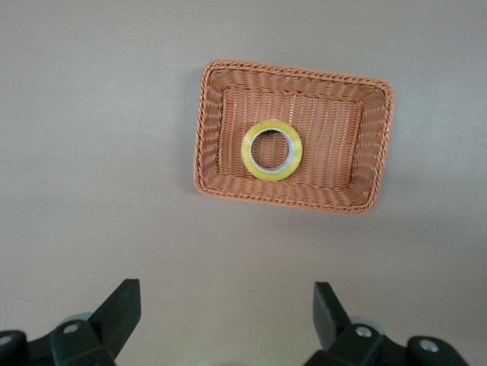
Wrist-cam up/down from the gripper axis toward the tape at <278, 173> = Up.
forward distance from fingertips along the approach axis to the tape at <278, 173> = 41.9 centimetres.
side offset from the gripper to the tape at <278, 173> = Right by 7.2 centimetres.
